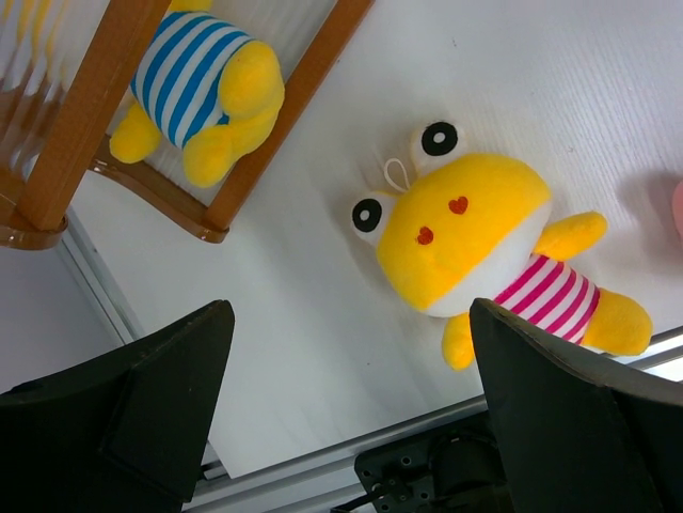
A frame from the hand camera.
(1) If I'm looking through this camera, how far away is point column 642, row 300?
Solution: around 331 mm
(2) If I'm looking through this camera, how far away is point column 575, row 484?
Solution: around 79 mm
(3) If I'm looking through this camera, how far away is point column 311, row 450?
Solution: around 401 mm
